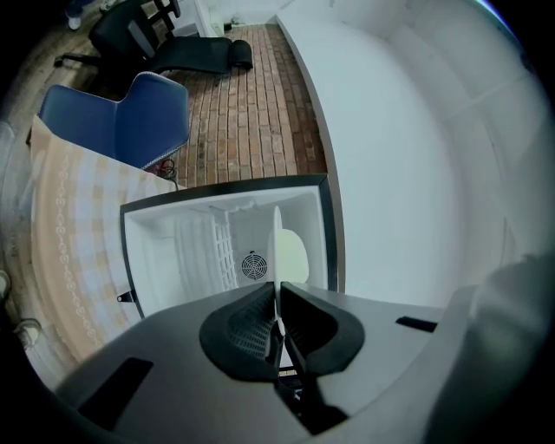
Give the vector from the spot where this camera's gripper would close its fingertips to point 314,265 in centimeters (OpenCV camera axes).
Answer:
(6.1, 3.0, 11.6)

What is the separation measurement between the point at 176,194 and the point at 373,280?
782mm

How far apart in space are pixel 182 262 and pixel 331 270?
0.449m

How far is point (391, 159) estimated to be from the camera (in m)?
0.510

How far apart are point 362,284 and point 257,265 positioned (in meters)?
0.487

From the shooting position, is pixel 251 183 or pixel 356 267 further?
pixel 356 267

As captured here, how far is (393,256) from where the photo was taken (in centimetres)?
51.1

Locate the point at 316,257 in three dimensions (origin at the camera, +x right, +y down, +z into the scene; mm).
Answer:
(70, 68, 221)

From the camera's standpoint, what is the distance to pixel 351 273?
499 mm

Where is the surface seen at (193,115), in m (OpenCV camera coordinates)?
(-0.509, -0.642, 0.597)

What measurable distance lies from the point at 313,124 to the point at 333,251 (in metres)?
0.747

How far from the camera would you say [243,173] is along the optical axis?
2.005 feet

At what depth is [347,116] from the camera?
50.2 cm

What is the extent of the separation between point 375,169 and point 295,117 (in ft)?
1.686

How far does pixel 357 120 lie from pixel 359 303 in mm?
797

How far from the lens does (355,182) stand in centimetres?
50.1

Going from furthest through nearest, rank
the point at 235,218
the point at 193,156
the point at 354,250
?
the point at 193,156 → the point at 354,250 → the point at 235,218

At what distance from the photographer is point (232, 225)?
0.372 metres

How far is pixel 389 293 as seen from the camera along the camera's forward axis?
1.688 ft

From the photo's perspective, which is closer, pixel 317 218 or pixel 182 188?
pixel 317 218

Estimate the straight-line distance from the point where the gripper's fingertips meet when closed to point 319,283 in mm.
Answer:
139

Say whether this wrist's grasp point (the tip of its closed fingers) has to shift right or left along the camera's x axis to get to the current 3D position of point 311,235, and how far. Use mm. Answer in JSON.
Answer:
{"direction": "right", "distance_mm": 55}

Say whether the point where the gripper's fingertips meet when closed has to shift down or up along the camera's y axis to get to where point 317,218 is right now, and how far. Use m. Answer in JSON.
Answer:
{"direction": "up", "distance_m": 0.055}

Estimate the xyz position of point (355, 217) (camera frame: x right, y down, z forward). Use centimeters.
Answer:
(32.8, -1.1, 50.0)

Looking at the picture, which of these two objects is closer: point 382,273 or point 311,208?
point 311,208

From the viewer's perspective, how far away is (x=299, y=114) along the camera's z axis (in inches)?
25.00

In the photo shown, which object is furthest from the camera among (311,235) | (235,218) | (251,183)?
(235,218)
